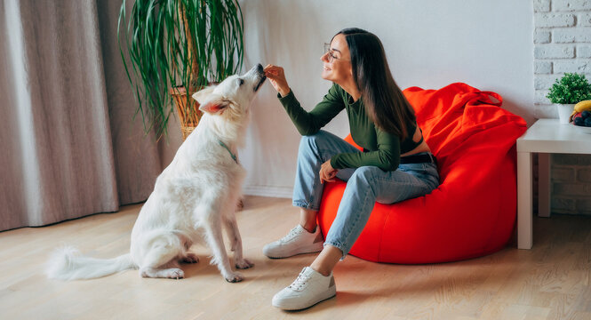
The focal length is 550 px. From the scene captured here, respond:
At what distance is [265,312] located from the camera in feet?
6.14

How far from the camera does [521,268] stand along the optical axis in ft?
6.87

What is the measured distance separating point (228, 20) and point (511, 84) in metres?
1.69

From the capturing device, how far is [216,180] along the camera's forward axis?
2.17m

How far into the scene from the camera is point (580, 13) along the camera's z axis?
2598mm

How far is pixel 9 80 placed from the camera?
3057 millimetres

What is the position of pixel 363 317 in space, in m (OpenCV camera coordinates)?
(0.22, 0.51, 1.77)

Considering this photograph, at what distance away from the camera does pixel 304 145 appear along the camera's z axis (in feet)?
7.67

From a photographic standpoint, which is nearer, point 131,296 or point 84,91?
point 131,296

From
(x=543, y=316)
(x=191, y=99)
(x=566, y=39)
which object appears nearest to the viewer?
(x=543, y=316)

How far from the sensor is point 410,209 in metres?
2.15

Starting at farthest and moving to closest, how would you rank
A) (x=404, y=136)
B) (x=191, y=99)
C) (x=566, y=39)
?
(x=191, y=99)
(x=566, y=39)
(x=404, y=136)

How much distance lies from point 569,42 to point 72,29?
8.82 feet

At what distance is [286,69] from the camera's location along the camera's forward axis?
3404 mm

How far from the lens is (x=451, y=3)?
287cm

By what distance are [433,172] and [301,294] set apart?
0.80 metres

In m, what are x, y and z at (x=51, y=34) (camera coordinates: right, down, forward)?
(-1.39, -0.71, 3.12)

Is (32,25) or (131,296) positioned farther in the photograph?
(32,25)

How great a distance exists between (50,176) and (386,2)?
215 centimetres

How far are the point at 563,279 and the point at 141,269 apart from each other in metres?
1.62

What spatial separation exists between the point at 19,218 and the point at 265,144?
152 cm

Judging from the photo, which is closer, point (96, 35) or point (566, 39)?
point (566, 39)

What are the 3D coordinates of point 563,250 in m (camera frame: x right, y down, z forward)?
(1.11, 0.37, 2.28)
